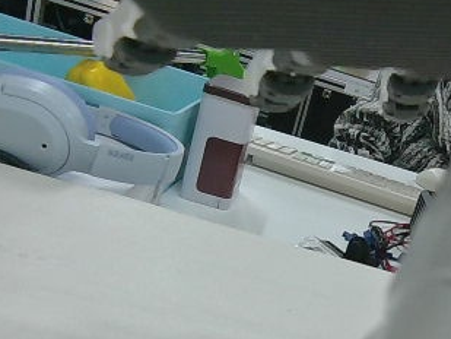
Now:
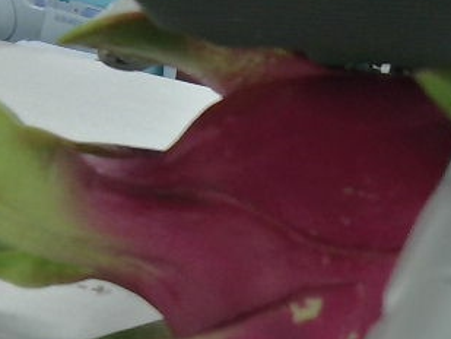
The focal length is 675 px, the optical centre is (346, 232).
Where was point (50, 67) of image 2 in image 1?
[114, 220]
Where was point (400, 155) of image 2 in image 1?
out of view
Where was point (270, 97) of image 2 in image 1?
out of view
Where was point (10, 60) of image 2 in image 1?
[73, 212]
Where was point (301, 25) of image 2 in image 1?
on the gripper
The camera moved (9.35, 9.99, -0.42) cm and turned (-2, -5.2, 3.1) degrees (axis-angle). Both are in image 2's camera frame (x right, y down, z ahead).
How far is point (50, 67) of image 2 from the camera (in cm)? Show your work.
Match in image 1: (114, 220)
Lens distortion: small
Corrected for the turn = (114, 220) rotated by (2, 5.2, -3.1) degrees = (179, 208)
Parallax in y = 208 − 67 = 141 px
Pixels from centre = 208 − 232 = -24 px
Depth = (focal length × move down − pixels from centre × move ahead) ÷ parallax = (675 × 9.99 − (-24) × (-0.42)) ÷ 141 = (6743.25 − 10.08) ÷ 141 = 6733.17 ÷ 141 = 47.8 cm
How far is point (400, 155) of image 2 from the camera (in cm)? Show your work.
Match in image 1: out of view, so can't triangulate
Estimated depth ≈ 12.1 cm
